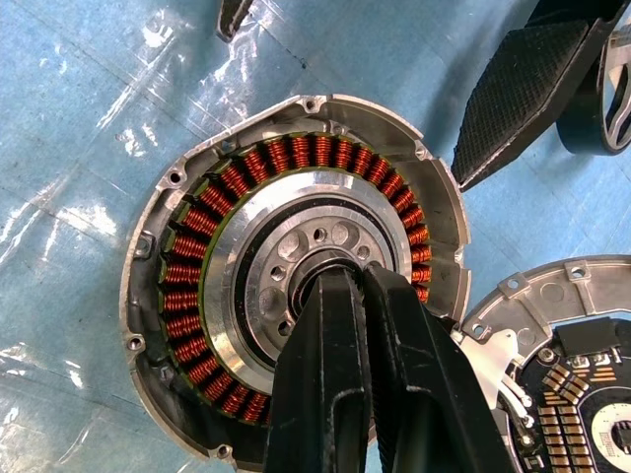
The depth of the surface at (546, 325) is 10.3 centimetres.
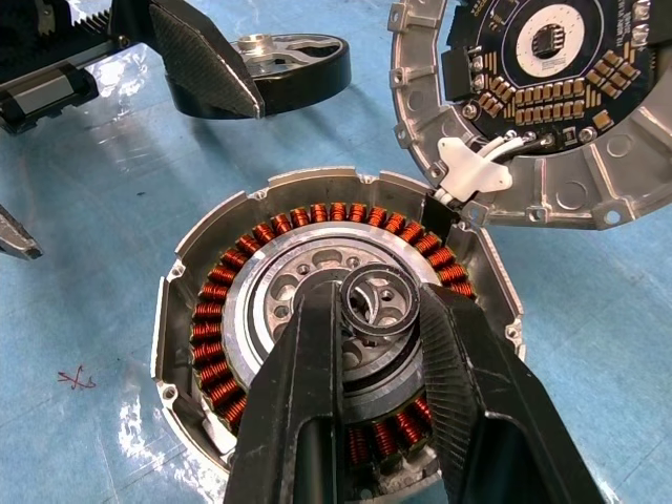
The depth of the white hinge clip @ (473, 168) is 10.8 centimetres.
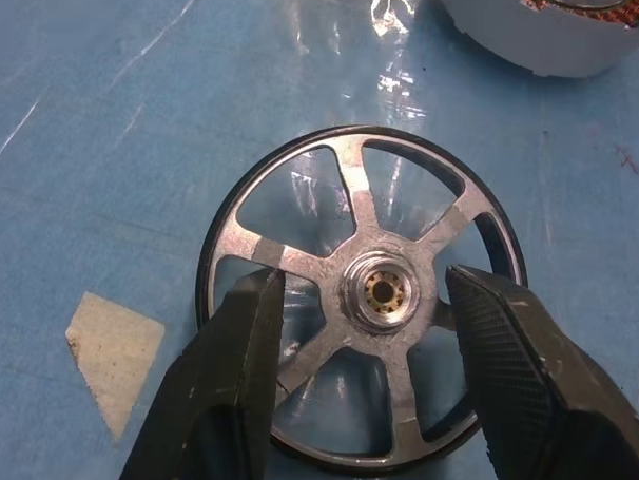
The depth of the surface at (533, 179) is 15.2 centimetres.
